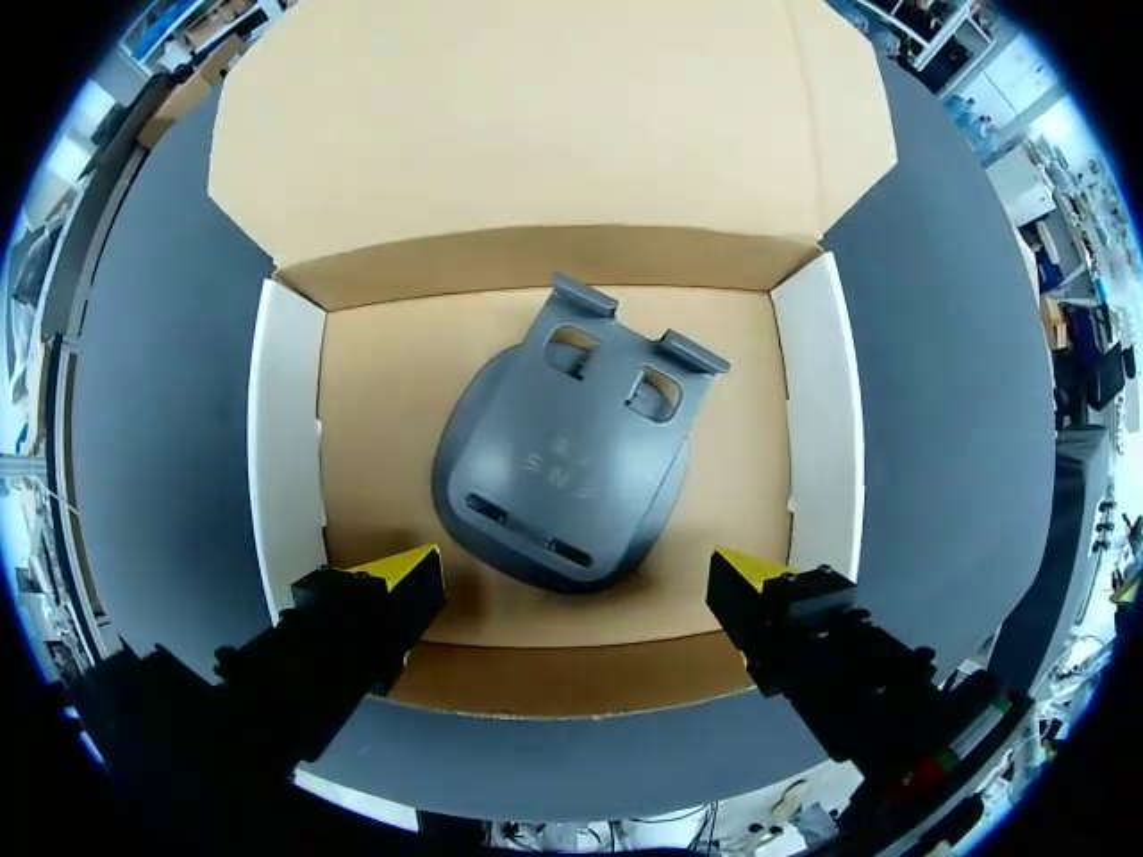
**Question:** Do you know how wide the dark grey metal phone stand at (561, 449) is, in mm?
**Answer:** 79

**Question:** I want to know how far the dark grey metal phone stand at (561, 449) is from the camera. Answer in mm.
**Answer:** 110

